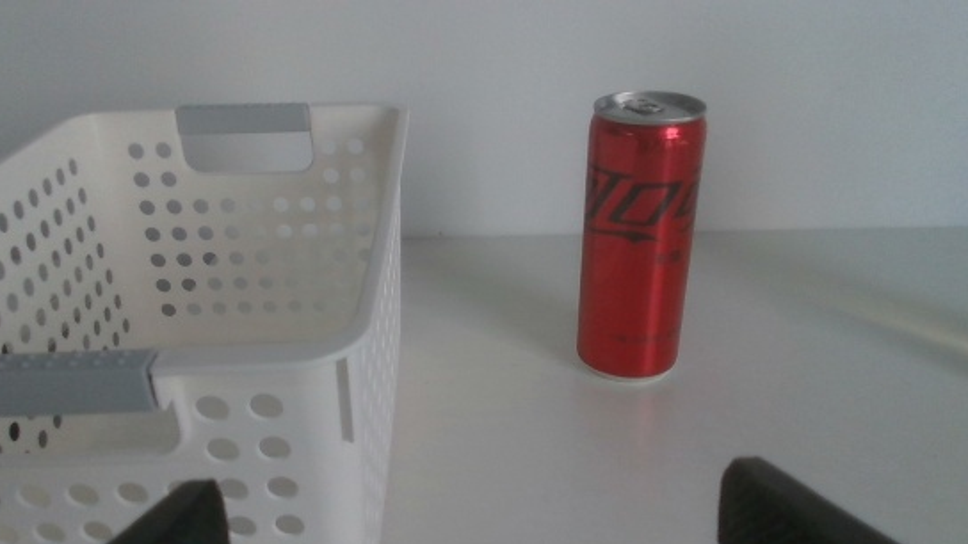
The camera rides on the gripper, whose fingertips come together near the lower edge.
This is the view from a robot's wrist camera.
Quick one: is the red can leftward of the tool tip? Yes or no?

no

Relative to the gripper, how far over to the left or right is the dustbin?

Approximately 13.1 centimeters left.

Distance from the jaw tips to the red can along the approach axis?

Approx. 29.0 centimeters.

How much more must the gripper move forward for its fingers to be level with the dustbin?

36.3 centimeters along the approach axis.

